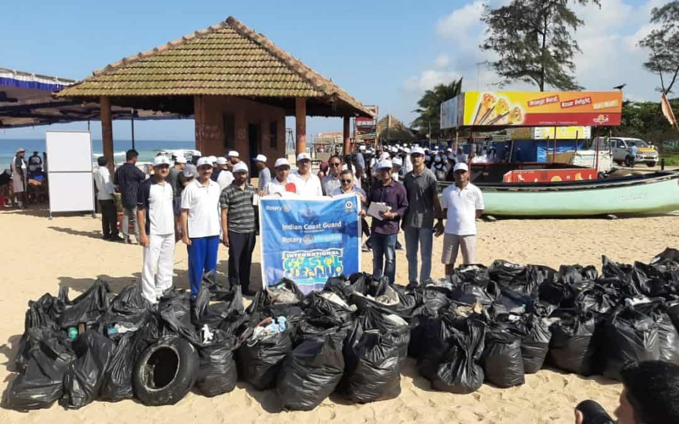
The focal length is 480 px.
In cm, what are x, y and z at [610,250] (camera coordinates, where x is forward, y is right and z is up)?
(862, 482, -69)

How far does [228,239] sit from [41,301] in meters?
2.06

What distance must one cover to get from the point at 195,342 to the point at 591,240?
8.46m

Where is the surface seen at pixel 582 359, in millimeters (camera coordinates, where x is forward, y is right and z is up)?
(4098, 2057, -1251)

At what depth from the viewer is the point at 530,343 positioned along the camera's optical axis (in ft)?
13.3

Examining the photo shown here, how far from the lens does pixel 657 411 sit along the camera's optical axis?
1.28 metres

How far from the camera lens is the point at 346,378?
12.1 ft

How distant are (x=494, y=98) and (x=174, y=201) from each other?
9065mm

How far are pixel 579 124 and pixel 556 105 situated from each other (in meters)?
0.98

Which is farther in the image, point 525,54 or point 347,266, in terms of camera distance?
point 525,54

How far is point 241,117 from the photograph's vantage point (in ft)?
48.4

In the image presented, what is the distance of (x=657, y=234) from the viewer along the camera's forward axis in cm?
1018

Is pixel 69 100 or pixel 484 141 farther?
pixel 484 141

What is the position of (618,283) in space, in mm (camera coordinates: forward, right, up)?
(5230, 3020, -774)

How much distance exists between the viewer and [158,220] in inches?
210

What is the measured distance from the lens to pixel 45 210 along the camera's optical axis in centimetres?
1395

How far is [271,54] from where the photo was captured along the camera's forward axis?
12945 mm

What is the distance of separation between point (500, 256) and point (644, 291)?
10.9 ft

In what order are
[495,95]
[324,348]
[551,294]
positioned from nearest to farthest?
[324,348] → [551,294] → [495,95]

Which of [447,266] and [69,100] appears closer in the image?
[447,266]

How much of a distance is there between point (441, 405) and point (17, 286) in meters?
5.95

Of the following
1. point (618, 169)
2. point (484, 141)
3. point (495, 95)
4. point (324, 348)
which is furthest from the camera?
point (484, 141)

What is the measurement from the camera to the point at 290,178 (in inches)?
238
